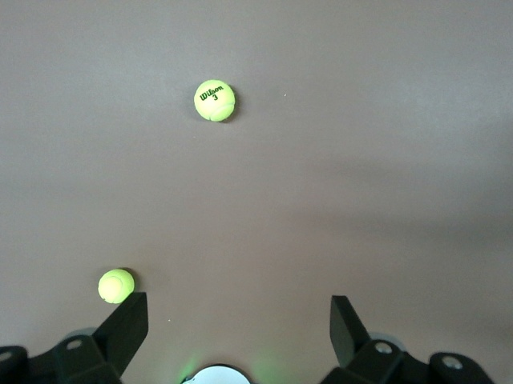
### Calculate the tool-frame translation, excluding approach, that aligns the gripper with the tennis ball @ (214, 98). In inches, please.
left by 2.5 in; up by 7.5 in

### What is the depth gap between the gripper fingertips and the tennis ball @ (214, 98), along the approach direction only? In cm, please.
36.1 cm

